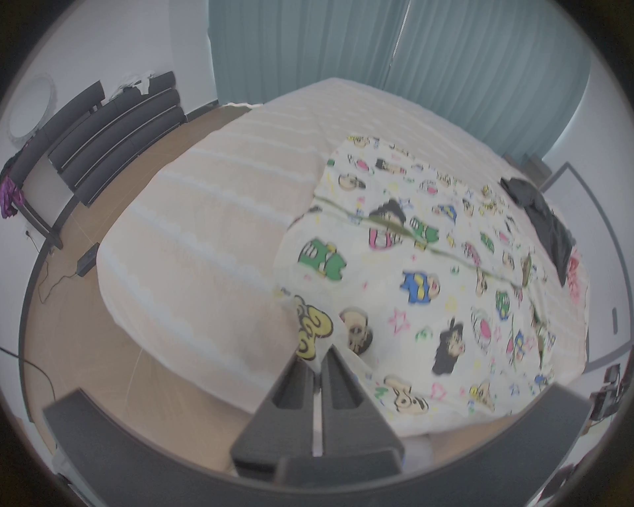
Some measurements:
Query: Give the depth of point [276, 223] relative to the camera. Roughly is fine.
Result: 8in
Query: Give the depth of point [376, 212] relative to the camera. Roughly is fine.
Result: 8in
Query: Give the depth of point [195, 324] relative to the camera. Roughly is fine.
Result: 5in
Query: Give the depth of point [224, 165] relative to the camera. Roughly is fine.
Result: 9in
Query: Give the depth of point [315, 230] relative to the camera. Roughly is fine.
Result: 7in
